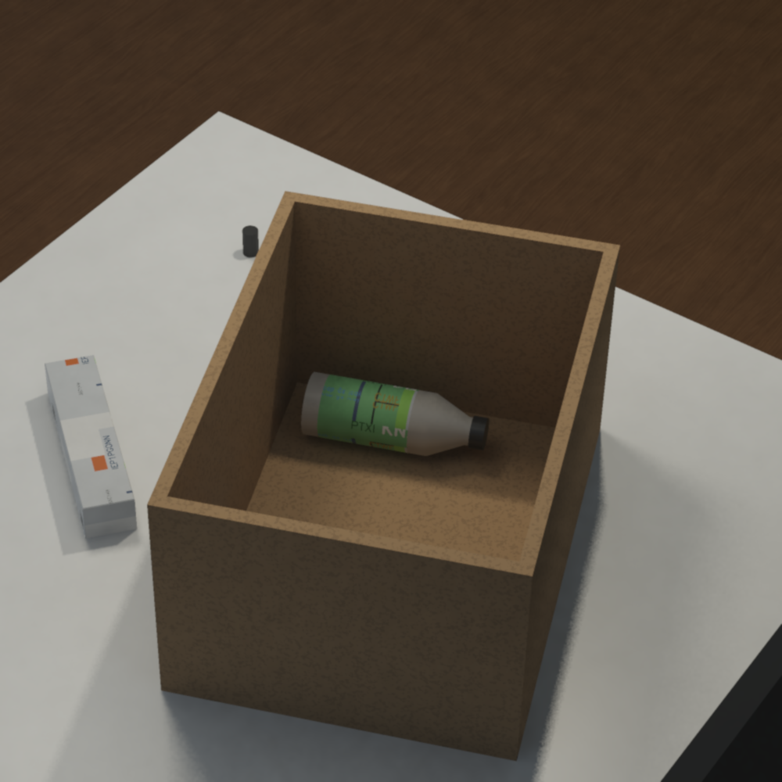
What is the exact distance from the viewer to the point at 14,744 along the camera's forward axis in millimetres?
1927

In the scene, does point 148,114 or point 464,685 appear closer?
point 464,685

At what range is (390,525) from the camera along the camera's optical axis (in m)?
2.110

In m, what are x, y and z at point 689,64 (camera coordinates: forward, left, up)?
(4.026, -0.504, 0.552)

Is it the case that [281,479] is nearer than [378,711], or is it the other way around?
[378,711]

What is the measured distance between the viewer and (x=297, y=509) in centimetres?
212.2

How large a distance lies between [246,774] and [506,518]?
36.0 cm

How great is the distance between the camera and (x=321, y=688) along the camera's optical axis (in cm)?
191.9

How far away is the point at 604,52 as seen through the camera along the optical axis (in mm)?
4049

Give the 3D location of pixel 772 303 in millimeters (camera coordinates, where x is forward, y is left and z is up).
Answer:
(3576, -572, 131)

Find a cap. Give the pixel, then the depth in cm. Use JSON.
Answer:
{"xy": [250, 241], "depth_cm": 236.7}

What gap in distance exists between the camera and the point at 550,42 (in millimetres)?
4067

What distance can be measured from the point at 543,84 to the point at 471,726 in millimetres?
2220

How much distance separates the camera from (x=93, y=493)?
2.083 meters

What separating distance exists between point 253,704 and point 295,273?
0.414 m

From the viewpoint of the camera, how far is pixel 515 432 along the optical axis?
2.199 metres

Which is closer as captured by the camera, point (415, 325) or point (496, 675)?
point (496, 675)

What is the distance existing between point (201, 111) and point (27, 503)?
1.865m
